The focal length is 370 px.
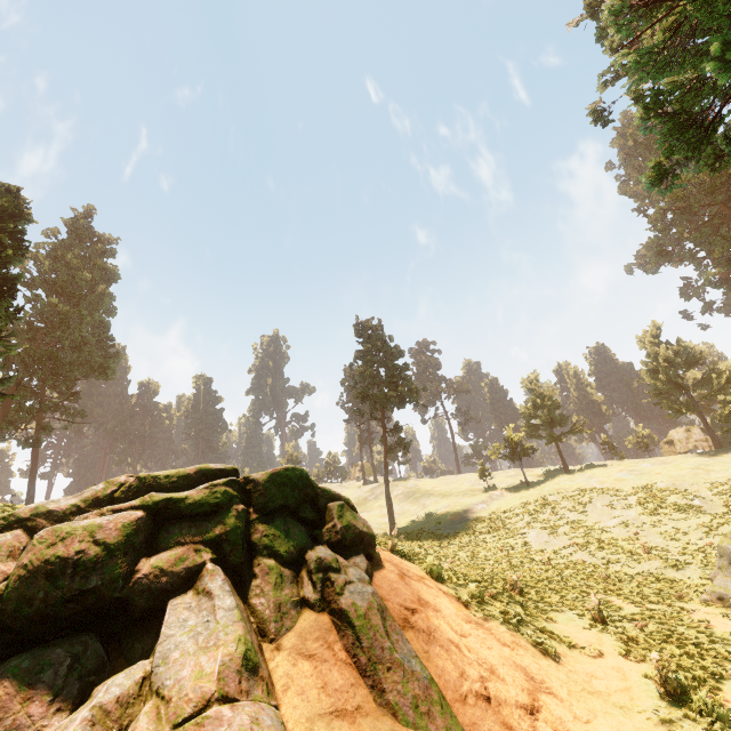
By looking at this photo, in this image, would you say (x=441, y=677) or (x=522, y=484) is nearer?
(x=441, y=677)

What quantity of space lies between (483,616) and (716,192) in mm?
56903

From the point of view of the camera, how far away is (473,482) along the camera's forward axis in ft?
173

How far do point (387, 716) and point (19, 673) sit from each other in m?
6.32

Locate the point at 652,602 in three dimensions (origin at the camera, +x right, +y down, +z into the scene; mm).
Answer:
(11028, 9098, 14031)

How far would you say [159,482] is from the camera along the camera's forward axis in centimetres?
936

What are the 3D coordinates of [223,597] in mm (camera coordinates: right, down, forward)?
(-2780, 4543, 7145)

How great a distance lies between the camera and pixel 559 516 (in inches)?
1133

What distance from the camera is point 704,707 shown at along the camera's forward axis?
7.43 m

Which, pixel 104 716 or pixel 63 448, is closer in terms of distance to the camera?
pixel 104 716

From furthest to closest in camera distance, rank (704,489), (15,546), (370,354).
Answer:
1. (370,354)
2. (704,489)
3. (15,546)

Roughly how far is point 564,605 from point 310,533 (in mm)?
10342

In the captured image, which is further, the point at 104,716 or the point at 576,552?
the point at 576,552

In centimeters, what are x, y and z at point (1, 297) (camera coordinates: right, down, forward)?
(-1781, -333, 1789)

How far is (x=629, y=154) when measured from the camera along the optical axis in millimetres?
69188

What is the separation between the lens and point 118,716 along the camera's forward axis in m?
5.61

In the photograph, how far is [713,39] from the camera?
25.8 feet

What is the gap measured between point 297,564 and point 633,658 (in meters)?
9.42

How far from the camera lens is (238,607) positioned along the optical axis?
7.23 metres

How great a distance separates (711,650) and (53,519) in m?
17.4

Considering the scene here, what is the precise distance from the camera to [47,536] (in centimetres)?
731

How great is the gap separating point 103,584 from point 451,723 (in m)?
6.90

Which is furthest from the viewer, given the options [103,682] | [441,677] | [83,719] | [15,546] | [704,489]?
[704,489]
